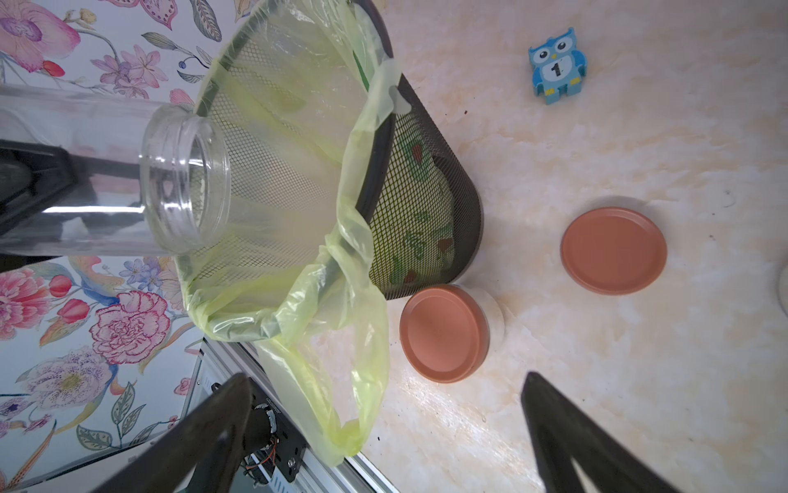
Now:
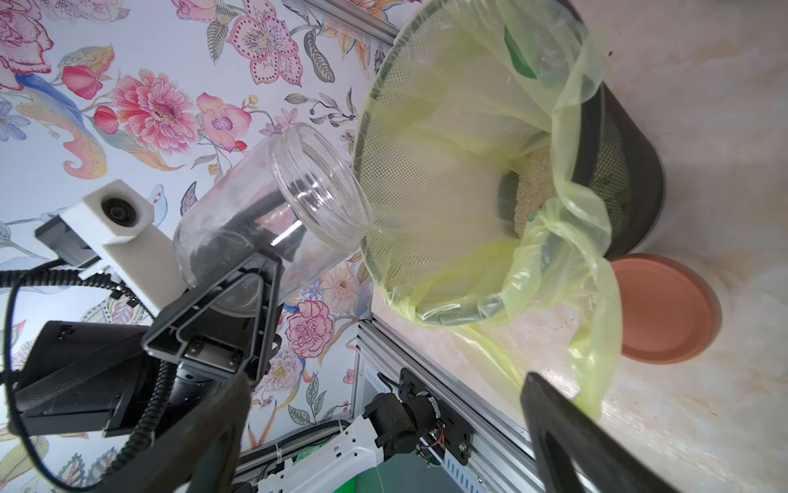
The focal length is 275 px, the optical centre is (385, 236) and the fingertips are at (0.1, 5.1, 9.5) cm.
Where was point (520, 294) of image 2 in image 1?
[295, 315]
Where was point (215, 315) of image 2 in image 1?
out of view
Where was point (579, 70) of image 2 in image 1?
[376, 99]
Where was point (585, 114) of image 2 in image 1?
[375, 143]
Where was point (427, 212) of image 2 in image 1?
[279, 211]
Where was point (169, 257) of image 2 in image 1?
out of view
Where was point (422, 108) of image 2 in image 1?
[285, 99]
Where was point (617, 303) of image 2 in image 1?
[384, 331]
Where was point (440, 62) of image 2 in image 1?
[301, 55]
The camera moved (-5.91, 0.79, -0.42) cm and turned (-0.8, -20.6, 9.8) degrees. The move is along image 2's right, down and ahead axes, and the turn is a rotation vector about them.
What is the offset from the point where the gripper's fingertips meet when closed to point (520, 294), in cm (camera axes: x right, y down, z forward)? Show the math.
Match in image 1: (295, 315)
Lens distortion: small
With the camera's turn undone = (295, 315) rotated by (0.8, 20.6, -9.8) degrees = (410, 313)
Parallax in x = 410 - 520 = -110 px
Pixels from centre = 410 - 385 = 25 px
Depth = (focal length × move right - pixels from centre × move ahead) / parallax = (275 × (-5.91) - 25 × (-0.42)) / (-110) = (-1625.25 - (-10.5)) / (-110) = -1614.75 / (-110) = 14.7 cm
Right of the camera ≈ 7.2 cm
Down from the camera ≈ 2.9 cm
Offset = (right, down, depth) - fingertips = (7.2, 2.9, 14.7) - (0.1, 5.1, 9.5) = (7.1, -2.2, 5.2) cm
Between the fingers? no
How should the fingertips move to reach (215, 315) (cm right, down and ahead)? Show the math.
Match in image 1: out of view, so can't triangulate
Depth ≈ 16.2 cm
Right of the camera ≈ -10.0 cm
Down from the camera ≈ 4.3 cm
Offset = (right, down, depth) - fingertips = (-10.0, 4.3, 16.2) - (0.1, 5.1, 9.5) = (-10.1, -0.8, 6.7) cm
Between the fingers? no
